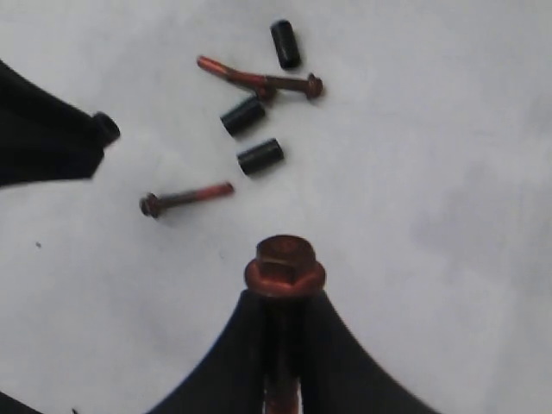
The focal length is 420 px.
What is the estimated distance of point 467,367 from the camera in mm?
294

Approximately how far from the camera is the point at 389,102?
337mm

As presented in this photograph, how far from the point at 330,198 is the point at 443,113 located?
10.9 cm

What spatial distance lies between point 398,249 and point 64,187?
0.935ft

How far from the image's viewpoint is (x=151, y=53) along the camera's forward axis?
14.88 inches

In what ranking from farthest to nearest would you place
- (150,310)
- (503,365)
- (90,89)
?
(90,89), (150,310), (503,365)

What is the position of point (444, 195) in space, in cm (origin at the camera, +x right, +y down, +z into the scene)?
(12.2, 0.5, 31.8)

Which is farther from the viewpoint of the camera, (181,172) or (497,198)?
(181,172)

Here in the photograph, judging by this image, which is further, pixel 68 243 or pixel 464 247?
pixel 68 243

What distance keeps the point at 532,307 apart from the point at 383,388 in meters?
0.277

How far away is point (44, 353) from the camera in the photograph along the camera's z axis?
13.61 inches

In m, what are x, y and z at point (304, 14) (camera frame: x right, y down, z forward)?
(0.019, -0.148, 0.361)

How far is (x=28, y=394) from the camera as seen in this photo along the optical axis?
34.1 centimetres

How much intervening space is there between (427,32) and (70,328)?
375 mm

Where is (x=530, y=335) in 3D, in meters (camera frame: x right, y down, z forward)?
(0.170, 0.100, 0.292)

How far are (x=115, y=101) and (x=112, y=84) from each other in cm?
1.7

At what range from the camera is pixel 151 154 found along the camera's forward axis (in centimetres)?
36.3

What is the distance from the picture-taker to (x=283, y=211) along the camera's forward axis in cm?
33.6

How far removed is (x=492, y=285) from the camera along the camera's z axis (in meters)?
0.302

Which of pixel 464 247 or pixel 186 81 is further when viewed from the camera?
pixel 186 81

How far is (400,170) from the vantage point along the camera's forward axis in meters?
0.327

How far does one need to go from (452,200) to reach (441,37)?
13.1cm

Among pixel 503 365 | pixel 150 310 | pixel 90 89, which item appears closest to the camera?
pixel 503 365
